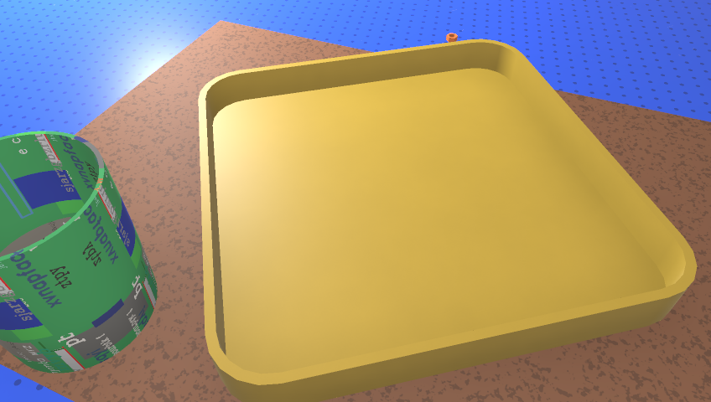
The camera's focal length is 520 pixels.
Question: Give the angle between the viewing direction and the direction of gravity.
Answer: 44°.

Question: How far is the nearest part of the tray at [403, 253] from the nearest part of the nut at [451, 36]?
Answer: 1.9 inches.

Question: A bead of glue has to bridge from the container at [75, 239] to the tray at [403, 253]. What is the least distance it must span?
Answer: 1.2 inches.

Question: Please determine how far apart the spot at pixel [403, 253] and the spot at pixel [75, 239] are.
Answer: 7.2 inches.

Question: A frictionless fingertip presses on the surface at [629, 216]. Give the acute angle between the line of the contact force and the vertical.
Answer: 90°.

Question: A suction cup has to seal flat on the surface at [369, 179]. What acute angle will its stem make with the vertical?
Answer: 0°.

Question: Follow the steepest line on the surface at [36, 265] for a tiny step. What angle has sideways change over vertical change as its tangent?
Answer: 0°.

